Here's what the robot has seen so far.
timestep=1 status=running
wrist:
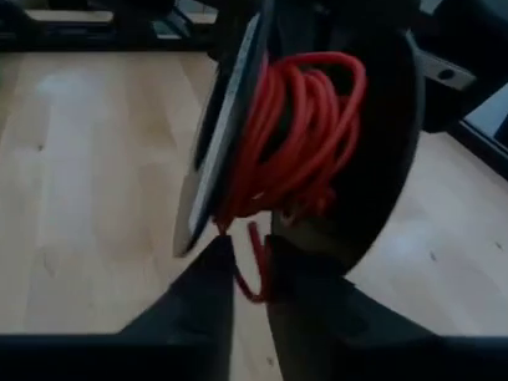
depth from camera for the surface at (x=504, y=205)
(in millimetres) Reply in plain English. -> 432 mm or so.
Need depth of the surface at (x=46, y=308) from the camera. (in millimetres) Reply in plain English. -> Estimated at 251 mm.
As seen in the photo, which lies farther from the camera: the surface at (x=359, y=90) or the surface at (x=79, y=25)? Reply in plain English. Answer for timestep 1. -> The farther one is the surface at (x=79, y=25).
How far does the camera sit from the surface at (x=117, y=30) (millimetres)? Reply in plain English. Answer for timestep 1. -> Depth: 579 mm.
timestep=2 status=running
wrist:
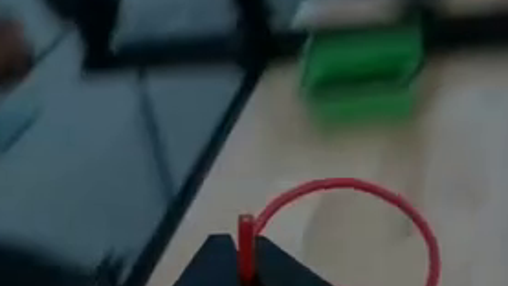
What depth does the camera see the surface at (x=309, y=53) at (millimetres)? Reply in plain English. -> Looks like 646 mm.
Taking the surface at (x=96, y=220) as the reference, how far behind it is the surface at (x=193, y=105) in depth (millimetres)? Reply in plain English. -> Around 142 mm deeper.
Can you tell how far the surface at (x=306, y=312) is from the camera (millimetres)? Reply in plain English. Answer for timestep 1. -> Maybe 72 mm.
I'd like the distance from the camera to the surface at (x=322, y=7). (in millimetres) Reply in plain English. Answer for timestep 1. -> About 162 mm from the camera.
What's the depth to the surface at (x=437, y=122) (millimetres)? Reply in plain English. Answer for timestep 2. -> The depth is 581 mm.
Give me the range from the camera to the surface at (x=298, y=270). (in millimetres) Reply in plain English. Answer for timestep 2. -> Depth: 90 mm.
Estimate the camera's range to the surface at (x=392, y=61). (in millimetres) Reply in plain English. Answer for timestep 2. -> Close to 636 mm.
